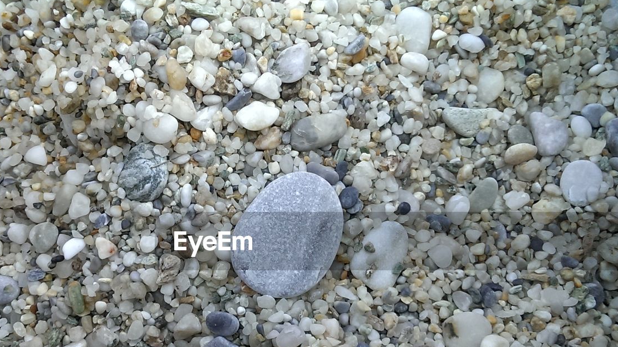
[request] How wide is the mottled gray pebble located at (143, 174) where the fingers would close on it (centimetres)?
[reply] 1.5 centimetres
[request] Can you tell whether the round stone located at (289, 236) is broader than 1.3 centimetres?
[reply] Yes
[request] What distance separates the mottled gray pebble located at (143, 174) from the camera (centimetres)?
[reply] 25.1 centimetres
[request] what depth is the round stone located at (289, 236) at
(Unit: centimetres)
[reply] 25.2 centimetres
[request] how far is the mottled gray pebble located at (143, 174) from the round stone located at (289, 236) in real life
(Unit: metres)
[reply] 0.050 metres
